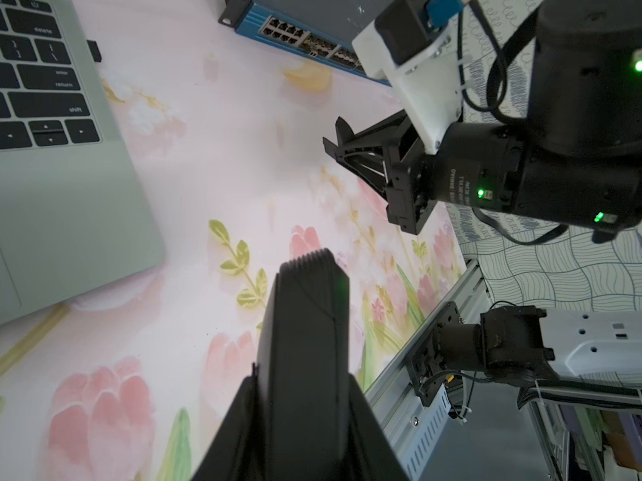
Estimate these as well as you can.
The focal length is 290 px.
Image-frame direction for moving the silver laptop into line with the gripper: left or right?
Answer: Right.
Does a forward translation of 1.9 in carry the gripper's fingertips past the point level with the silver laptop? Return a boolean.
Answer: False
